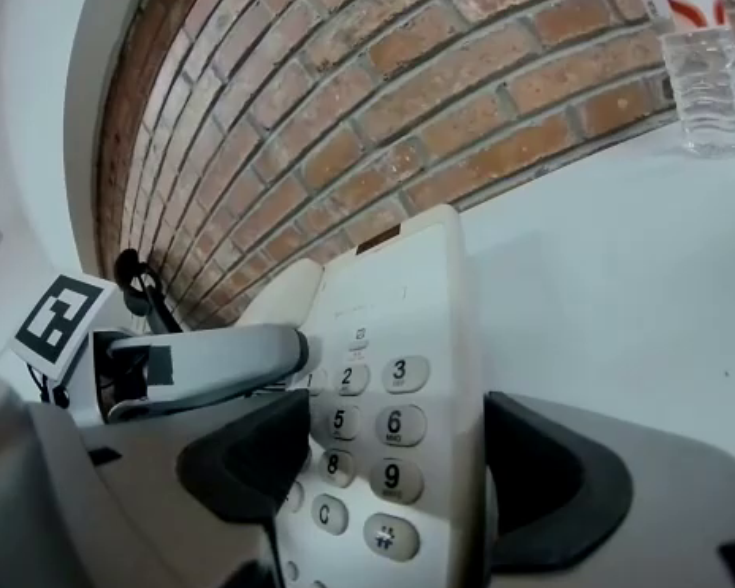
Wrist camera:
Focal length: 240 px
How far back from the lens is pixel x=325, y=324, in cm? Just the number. 12.0
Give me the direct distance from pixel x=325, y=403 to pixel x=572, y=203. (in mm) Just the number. 276
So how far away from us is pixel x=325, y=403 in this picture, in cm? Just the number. 10.0
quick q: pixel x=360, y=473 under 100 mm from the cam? Yep.
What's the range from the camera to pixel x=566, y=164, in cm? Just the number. 21.7
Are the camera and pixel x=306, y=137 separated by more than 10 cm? Yep.
